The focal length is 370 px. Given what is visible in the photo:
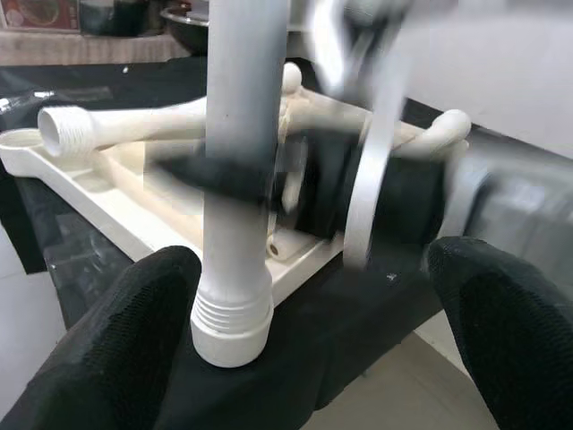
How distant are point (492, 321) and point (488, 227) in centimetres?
7.8

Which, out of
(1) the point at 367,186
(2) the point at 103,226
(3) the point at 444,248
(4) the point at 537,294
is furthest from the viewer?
(2) the point at 103,226

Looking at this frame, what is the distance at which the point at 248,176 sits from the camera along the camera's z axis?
0.165m

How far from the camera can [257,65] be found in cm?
15.5

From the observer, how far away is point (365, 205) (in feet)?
0.433

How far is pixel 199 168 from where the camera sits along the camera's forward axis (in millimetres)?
164

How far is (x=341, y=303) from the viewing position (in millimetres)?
293

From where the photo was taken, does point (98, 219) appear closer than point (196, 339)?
No

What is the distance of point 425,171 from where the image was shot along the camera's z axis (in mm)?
141

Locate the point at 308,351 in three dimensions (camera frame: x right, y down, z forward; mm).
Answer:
(10, 96, 256)

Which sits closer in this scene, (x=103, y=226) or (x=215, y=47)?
(x=215, y=47)

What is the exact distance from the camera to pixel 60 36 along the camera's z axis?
1.002 metres

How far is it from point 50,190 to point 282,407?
31.8 centimetres

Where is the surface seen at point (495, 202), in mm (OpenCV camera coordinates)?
(77, -4, 141)

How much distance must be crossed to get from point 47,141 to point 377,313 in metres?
0.374

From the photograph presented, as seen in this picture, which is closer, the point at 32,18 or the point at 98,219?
the point at 98,219

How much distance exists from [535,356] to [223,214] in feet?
0.454

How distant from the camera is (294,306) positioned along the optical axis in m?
0.285

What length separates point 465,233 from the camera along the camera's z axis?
5.75 inches

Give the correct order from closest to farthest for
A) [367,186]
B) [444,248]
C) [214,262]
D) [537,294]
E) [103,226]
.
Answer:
[537,294]
[444,248]
[367,186]
[214,262]
[103,226]

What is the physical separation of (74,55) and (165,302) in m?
1.229

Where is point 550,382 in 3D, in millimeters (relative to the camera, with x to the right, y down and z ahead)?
(43, 28, 62)

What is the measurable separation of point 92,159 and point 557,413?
442 mm
